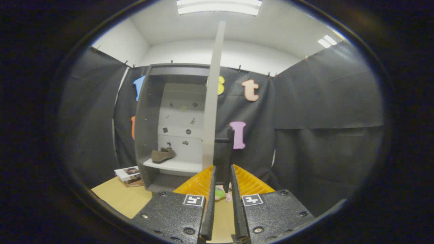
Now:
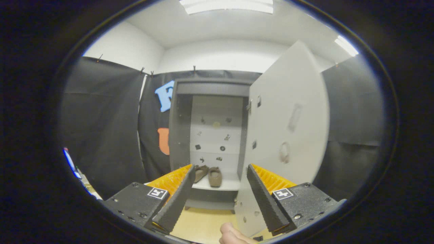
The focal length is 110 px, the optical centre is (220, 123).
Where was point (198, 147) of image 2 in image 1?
[166, 130]
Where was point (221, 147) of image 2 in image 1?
[187, 131]
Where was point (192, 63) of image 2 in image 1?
[171, 58]
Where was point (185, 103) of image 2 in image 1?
[157, 87]
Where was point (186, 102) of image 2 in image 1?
[158, 86]
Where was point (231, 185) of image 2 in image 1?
[191, 167]
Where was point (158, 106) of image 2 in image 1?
[134, 96]
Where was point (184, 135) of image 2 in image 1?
[153, 116]
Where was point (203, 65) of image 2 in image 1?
[180, 59]
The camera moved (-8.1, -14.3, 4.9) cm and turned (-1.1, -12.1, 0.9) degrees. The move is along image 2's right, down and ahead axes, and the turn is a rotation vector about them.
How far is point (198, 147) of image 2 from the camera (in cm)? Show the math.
In image 1: (166, 130)
Lens distortion: too large to triangulate
Depth ≈ 72.3 cm
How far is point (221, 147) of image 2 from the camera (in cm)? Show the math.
In image 1: (187, 131)
Lens distortion: too large to triangulate
Depth ≈ 72.2 cm
